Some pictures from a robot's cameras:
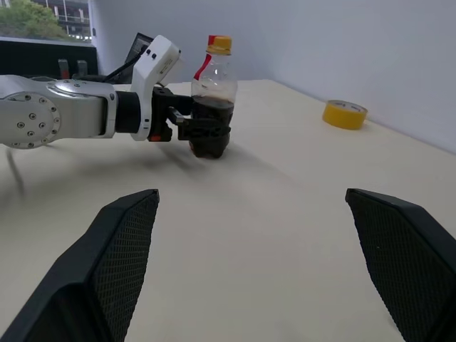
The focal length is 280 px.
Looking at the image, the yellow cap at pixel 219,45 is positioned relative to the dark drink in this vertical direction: up.
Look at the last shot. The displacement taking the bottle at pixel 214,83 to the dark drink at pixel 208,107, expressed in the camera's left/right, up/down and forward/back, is 0.3 inches to the left, 1.1 inches down and 0.3 inches forward.
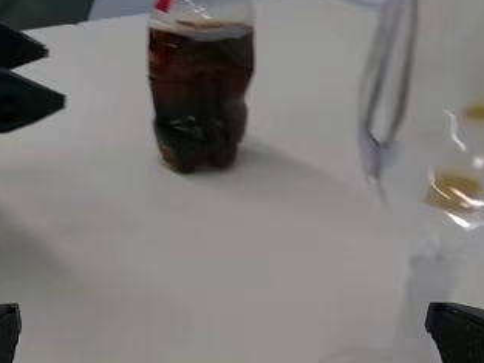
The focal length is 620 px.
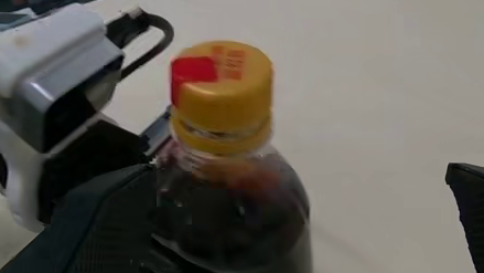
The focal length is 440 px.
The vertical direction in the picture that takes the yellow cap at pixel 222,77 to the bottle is down.
